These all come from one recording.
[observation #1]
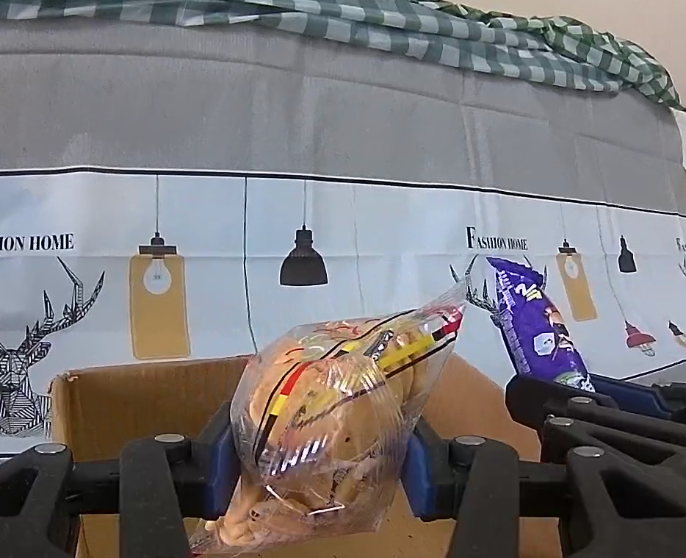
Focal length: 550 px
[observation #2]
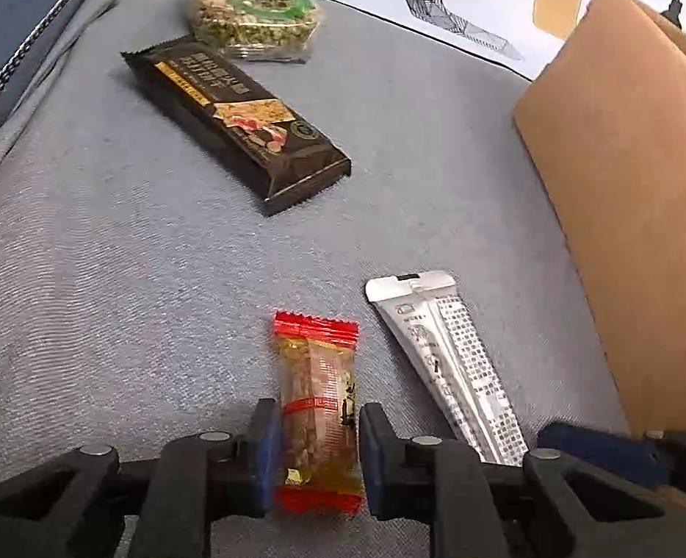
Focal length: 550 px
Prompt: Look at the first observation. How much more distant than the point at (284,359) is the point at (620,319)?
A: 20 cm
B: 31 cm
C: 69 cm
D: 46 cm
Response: C

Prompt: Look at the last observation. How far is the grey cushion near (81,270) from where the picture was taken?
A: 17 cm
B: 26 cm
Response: A

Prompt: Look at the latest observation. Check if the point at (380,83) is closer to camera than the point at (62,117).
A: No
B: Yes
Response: A

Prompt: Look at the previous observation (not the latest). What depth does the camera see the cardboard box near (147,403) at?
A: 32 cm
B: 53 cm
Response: A

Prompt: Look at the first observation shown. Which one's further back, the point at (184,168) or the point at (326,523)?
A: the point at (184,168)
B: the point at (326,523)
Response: A

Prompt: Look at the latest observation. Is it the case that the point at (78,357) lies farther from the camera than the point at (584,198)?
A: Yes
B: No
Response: B

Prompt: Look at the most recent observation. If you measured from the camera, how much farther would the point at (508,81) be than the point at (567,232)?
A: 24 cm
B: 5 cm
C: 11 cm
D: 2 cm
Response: C

